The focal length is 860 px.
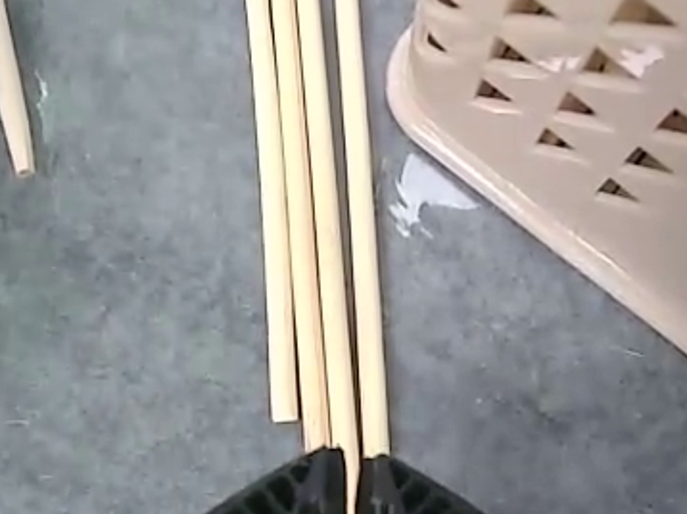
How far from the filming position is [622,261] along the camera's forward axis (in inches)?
7.39

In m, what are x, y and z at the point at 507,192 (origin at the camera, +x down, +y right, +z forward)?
(-0.015, 0.037, 0.197)

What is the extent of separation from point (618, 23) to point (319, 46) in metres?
0.096

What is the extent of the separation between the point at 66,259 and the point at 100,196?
0.016 meters

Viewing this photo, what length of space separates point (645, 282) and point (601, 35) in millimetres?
73

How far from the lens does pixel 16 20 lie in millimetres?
215

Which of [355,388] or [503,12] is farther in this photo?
[355,388]

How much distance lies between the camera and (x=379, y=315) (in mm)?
195

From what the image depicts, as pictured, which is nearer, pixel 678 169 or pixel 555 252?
pixel 678 169

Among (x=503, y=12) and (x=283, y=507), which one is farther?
(x=503, y=12)

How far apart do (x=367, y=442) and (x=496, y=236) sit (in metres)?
0.057

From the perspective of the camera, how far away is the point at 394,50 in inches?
8.36

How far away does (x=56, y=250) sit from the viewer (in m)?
0.199

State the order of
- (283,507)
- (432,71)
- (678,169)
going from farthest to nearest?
(432,71) > (678,169) > (283,507)

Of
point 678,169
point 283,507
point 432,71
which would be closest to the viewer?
point 283,507

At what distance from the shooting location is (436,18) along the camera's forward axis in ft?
0.542

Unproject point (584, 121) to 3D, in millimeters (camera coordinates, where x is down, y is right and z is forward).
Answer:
(-24, 43, 155)

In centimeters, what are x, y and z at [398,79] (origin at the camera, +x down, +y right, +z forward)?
(-4.1, 1.3, 20.8)

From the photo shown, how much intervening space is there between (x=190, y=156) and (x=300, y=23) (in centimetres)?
4.1

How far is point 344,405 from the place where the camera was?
0.188 m

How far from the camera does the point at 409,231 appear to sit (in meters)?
0.202

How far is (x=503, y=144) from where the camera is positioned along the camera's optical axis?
0.184 meters

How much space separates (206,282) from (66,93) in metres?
0.056
